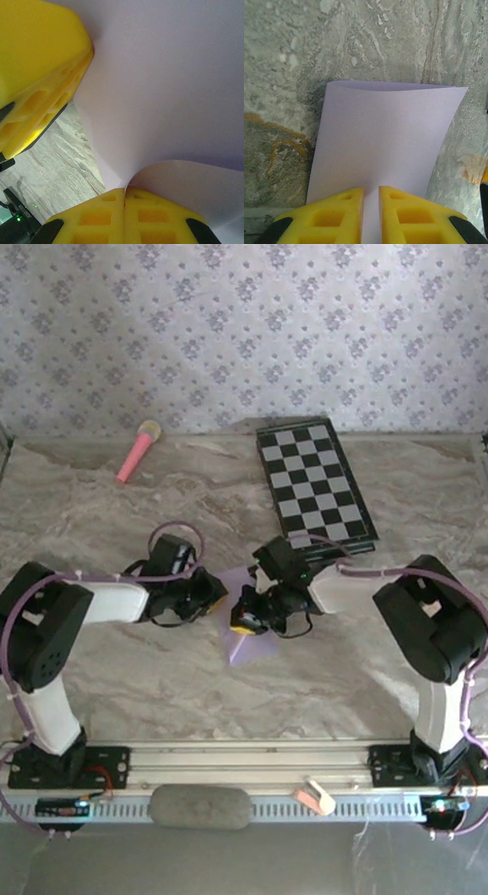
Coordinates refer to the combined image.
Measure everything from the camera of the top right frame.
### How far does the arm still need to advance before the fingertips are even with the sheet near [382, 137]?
0.3 inches

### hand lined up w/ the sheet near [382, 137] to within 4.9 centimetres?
yep

